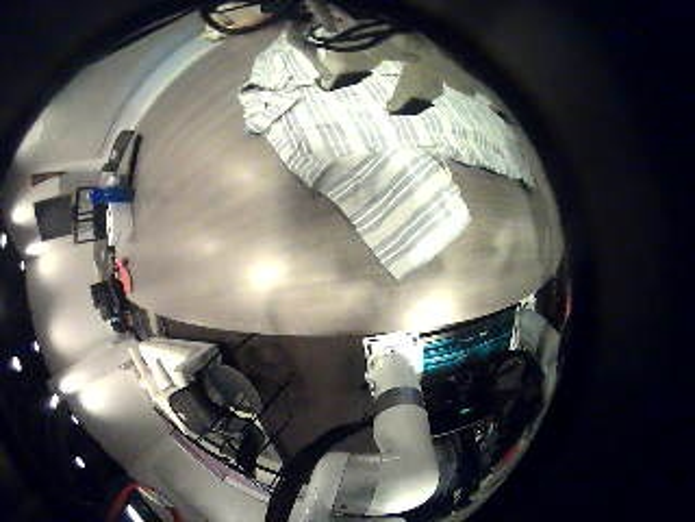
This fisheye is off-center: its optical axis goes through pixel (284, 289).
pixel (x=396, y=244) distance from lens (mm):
206
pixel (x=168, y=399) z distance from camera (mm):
896
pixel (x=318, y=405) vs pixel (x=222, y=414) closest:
pixel (x=222, y=414)
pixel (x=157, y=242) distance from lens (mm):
463
